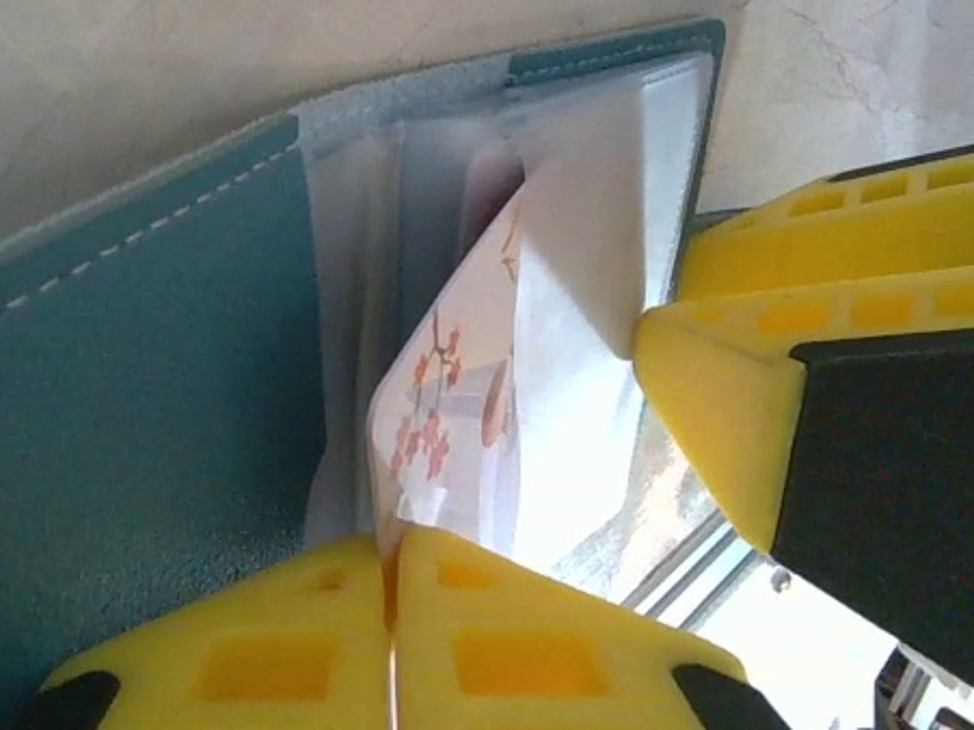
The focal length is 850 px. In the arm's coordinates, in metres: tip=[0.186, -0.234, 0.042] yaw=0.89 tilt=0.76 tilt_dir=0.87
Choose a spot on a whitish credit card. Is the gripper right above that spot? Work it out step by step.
Whitish credit card: at (471, 383)
Spot straight below the gripper: (275, 485)
Error right in the picture ≈ 0.026 m
Error up in the picture ≈ 0.008 m
Picture right, in the arm's axes = (cos(yaw), sin(yaw)) = (cos(0.89), sin(0.89)) = (0.629, 0.777)
Picture up, in the arm's axes = (-sin(yaw), cos(yaw)) = (-0.777, 0.629)
Move = error right · picture right + error up · picture up = 0.026 · (0.629, 0.777) + 0.008 · (-0.777, 0.629) = (0.010, 0.025) m
New position = tip + move = (0.186, -0.234) + (0.010, 0.025) = (0.196, -0.209) m
Length of the move = √(0.010² + 0.025²) = 0.027 m
Lined up (within 0.02 m)? 0.027 ≥ 0.02, so no
